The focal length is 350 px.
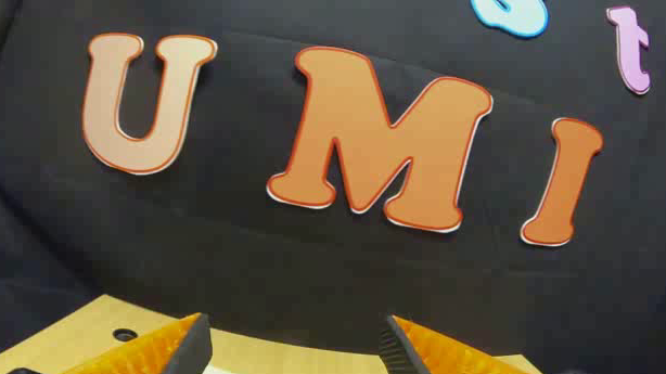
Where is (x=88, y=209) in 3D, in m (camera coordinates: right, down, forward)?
(-0.531, 0.064, 0.622)

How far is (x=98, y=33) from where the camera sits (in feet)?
1.848

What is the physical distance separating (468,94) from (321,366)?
0.703m

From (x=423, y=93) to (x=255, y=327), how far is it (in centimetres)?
65.5

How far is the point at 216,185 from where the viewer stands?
0.638 m

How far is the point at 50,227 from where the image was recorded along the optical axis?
0.611 m

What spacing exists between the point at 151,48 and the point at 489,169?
0.733 meters

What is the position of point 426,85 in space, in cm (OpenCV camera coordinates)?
(18.1, -21.5, 61.4)

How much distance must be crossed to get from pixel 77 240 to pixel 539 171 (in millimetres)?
1037

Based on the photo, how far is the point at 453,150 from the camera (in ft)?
2.055

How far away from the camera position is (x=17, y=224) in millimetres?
582

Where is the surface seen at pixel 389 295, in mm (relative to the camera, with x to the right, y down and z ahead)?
(124, 262, 701)

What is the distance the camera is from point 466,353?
10.4 centimetres

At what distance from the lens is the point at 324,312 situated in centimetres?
70.3

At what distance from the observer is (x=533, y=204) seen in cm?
66.2

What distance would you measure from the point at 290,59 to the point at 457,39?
336mm

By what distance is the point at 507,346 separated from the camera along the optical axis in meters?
0.741

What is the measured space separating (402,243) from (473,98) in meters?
0.352
